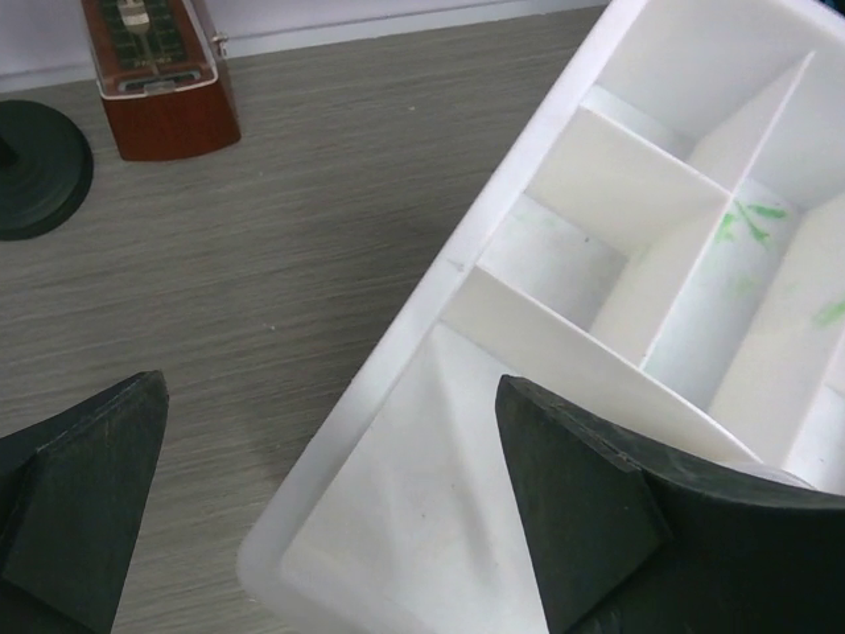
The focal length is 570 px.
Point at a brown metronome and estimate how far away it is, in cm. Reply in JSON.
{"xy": [155, 40], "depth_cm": 35.4}
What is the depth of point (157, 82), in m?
0.376
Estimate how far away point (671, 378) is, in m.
0.205
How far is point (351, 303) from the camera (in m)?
0.418
